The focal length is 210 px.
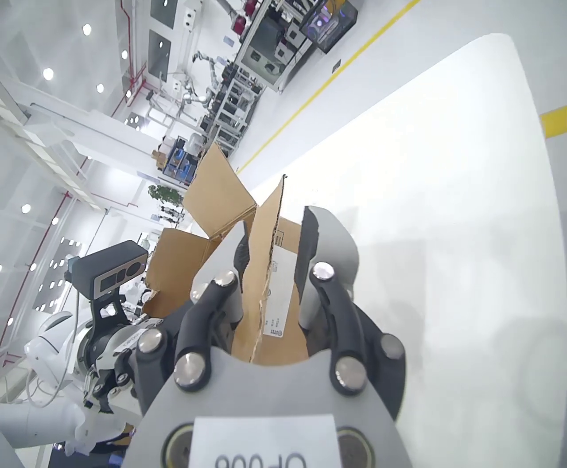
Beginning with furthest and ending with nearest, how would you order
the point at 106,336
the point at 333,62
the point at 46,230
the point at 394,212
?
the point at 46,230 > the point at 333,62 > the point at 394,212 > the point at 106,336

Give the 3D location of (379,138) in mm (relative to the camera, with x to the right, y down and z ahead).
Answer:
(185, -154, 382)

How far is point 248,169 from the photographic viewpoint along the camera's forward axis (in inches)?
144.30

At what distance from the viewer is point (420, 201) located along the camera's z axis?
27.5 centimetres

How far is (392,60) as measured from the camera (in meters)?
1.441

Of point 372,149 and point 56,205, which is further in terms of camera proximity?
point 56,205

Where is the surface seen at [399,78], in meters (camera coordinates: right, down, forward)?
(0.785, -0.926, 1.313)

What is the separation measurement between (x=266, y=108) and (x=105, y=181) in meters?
6.346

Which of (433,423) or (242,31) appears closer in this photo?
(433,423)

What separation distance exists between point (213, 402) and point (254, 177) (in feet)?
10.720

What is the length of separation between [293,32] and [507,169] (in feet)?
11.856

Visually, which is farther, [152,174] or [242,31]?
[152,174]

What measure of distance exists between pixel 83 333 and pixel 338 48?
9.988ft

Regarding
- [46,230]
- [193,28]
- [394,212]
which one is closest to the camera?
[394,212]

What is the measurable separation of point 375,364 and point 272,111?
160.44 inches

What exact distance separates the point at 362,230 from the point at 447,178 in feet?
0.446

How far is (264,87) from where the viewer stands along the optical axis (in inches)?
196.83

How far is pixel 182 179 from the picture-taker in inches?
256.86

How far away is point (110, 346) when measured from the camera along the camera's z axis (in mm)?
210

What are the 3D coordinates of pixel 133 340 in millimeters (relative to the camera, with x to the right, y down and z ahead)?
(-154, 125, 218)

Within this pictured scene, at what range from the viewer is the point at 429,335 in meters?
0.214

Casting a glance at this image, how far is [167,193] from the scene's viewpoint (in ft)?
22.728

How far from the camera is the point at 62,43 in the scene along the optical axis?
452.4 cm
